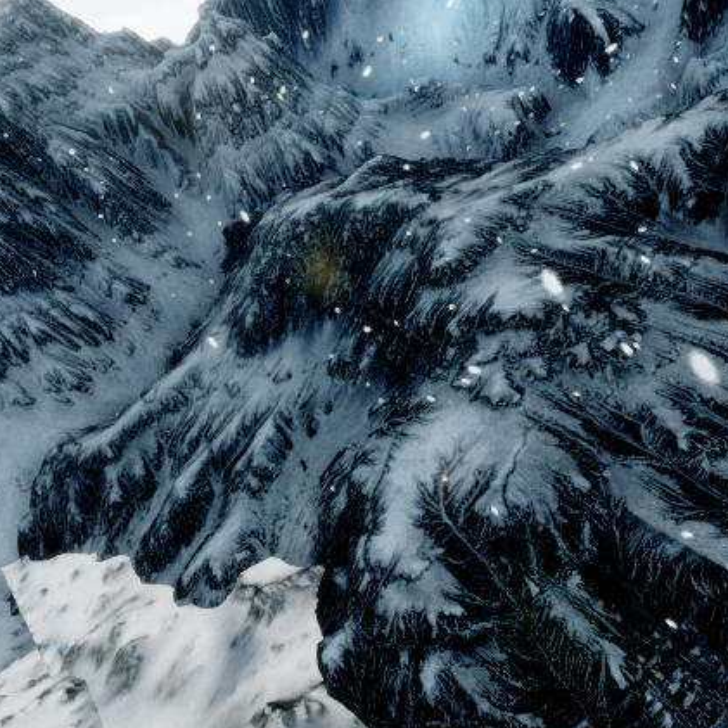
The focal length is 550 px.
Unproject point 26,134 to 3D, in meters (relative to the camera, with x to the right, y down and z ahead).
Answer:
(-9.34, -6.40, 15.54)

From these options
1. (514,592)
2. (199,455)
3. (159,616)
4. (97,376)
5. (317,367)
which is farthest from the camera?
(97,376)

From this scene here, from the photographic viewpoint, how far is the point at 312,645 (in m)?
5.91

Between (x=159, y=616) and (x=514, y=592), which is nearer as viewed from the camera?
(x=514, y=592)

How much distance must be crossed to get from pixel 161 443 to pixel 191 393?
3.76 ft

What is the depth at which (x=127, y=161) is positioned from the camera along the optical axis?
17369 mm

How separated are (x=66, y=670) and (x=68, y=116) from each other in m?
16.6

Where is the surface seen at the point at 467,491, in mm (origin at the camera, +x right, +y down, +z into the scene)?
(990, 1210, 5229)

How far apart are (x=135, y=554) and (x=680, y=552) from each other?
27.5 ft

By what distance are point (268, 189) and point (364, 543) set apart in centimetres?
1332

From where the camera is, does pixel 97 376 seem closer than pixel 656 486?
No

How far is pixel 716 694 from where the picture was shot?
12.5 ft

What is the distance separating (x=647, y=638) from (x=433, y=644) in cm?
164

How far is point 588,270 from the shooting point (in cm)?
636

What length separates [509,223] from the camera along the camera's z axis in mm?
7343

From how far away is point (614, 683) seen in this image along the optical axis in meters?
4.04

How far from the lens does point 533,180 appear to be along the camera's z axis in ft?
27.0

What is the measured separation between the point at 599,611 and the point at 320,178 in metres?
14.6

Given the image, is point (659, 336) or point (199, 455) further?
point (199, 455)

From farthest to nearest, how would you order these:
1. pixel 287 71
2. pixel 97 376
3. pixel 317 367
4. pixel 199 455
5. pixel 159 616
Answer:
pixel 287 71, pixel 97 376, pixel 199 455, pixel 317 367, pixel 159 616

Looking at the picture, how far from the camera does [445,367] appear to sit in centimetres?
665

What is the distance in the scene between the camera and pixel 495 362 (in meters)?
6.03

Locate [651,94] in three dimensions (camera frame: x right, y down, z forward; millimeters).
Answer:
(7068, -6629, 13349)
